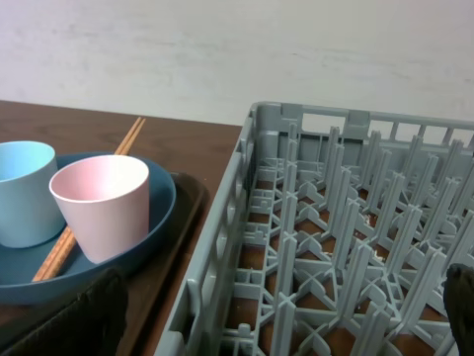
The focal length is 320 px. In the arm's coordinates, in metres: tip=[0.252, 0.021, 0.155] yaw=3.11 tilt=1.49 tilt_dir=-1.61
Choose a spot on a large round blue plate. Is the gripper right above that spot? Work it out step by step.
Large round blue plate: at (1, 267)
Going straight down, the gripper lands: below the image
Offset right in the image ≈ -0.243 m
Offset up in the image ≈ 0.140 m
Image right, in the arm's axes = (cos(yaw), sin(yaw)) = (cos(3.11), sin(3.11)) = (-1.000, 0.032)
Image up, in the arm's axes = (-sin(yaw), cos(yaw)) = (-0.032, -1.000)
Move = offset right · image right + offset up · image up = -0.243 · (-1.000, 0.032) + 0.140 · (-0.032, -1.000) = (0.239, -0.148) m
Target = tip + move = (0.252, 0.021) + (0.239, -0.148) = (0.491, -0.127) m
Distance to move = √(0.239² + (-0.148)²) = 0.281 m
Lined up (within 0.02 m)? 0.281 ≥ 0.02, so no
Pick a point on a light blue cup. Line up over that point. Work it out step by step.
Light blue cup: at (10, 167)
Going straight down, the gripper lands: below the image
Offset right in the image ≈ -0.261 m
Offset up in the image ≈ 0.207 m
Image right, in the arm's axes = (cos(yaw), sin(yaw)) = (cos(3.11), sin(3.11)) = (-1.000, 0.032)
Image up, in the arm's axes = (-sin(yaw), cos(yaw)) = (-0.032, -1.000)
Move = offset right · image right + offset up · image up = -0.261 · (-1.000, 0.032) + 0.207 · (-0.032, -1.000) = (0.254, -0.215) m
Target = tip + move = (0.252, 0.021) + (0.254, -0.215) = (0.506, -0.194) m
Distance to move = √(0.254² + (-0.215)²) = 0.333 m
Already lined up (within 0.02 m)? 0.333 ≥ 0.02, so no
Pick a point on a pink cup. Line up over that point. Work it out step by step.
Pink cup: at (100, 187)
Going straight down, the gripper lands: below the image
Offset right in the image ≈ -0.168 m
Offset up in the image ≈ 0.194 m
Image right, in the arm's axes = (cos(yaw), sin(yaw)) = (cos(3.11), sin(3.11)) = (-1.000, 0.032)
Image up, in the arm's axes = (-sin(yaw), cos(yaw)) = (-0.032, -1.000)
Move = offset right · image right + offset up · image up = -0.168 · (-1.000, 0.032) + 0.194 · (-0.032, -1.000) = (0.162, -0.199) m
Target = tip + move = (0.252, 0.021) + (0.162, -0.199) = (0.414, -0.178) m
Distance to move = √(0.162² + (-0.199)²) = 0.257 m
Already lined up (within 0.02 m)? 0.257 ≥ 0.02, so no
